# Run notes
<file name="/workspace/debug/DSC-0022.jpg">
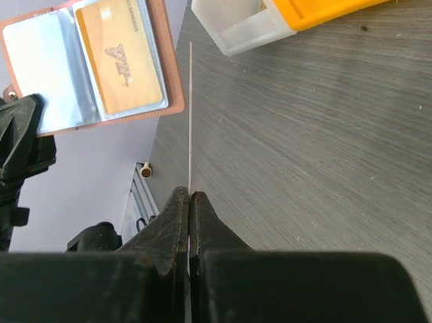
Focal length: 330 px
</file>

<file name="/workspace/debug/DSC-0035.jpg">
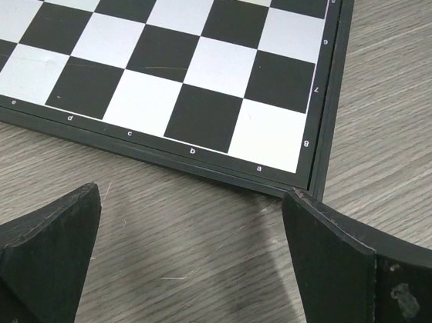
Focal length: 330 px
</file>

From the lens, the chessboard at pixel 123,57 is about 20 cm away.
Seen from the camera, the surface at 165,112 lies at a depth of 18 cm.
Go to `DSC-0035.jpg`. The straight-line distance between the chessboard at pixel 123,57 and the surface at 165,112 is 5 cm.
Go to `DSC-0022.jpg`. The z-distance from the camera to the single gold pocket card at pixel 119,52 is 25 cm.
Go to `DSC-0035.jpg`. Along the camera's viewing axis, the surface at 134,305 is 17 cm out.
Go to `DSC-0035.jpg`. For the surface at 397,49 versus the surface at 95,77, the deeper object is the surface at 397,49.
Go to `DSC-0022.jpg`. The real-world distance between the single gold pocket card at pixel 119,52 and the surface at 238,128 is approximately 18 cm.
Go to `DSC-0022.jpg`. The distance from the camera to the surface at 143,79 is 25 cm.
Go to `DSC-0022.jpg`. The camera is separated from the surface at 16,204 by 38 cm.
